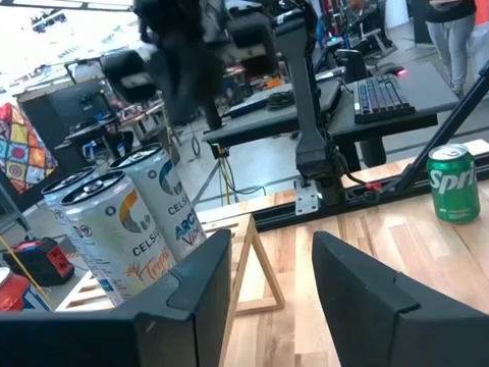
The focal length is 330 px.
How far does the Sprite can near column 450, row 163 sit from the silver can near column 107, row 210? (in centimeters) Number only.
=> 49.9
The Sprite can near column 450, row 163 — depth? (in centimeters) Number only.
=> 50.6
Estimate the camera's range to the silver can near column 107, row 210. (in centimeters) Number only.
=> 24.5
